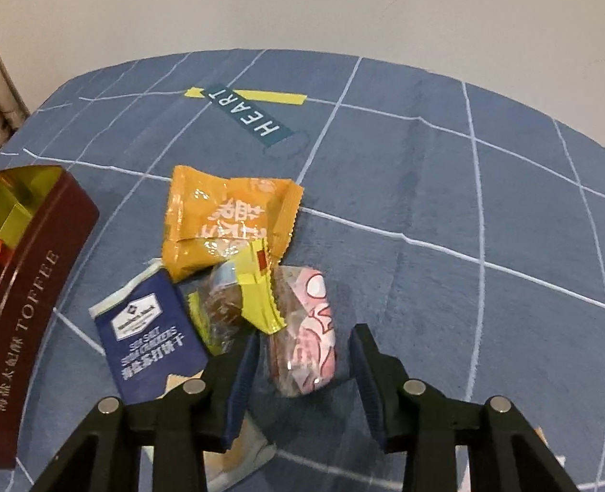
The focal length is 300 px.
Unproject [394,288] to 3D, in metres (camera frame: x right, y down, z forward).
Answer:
(0.047, 0.022, 0.146)

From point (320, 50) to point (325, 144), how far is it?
19.4cm

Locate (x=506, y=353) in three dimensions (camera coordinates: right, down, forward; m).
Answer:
(0.108, 0.056, 0.121)

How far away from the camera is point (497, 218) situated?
166 millimetres

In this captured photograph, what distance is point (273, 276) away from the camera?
115 mm

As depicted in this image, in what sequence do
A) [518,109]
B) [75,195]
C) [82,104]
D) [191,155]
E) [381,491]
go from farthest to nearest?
[82,104] → [518,109] → [191,155] → [75,195] → [381,491]

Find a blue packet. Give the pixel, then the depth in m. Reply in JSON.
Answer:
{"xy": [151, 338], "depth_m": 0.122}

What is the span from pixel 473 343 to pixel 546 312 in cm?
6.0

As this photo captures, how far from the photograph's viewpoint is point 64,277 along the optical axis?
159 millimetres

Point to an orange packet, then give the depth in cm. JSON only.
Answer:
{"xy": [223, 218], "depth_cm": 14.0}

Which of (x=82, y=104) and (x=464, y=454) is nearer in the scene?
(x=464, y=454)

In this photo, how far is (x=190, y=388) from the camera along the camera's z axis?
0.07 metres

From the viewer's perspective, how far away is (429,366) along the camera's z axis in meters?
0.12

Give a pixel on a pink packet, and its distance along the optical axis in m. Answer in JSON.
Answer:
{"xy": [309, 353], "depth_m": 0.094}

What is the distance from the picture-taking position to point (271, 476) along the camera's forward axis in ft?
0.33

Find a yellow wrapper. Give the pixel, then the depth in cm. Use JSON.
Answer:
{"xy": [256, 290], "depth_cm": 11.0}

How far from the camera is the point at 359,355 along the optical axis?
9.2 cm

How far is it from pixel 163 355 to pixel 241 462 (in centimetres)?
5.9

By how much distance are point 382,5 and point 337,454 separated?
0.38 metres

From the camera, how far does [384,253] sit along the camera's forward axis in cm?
15.7

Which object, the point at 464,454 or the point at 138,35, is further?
the point at 138,35

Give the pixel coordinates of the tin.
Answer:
(36, 285)
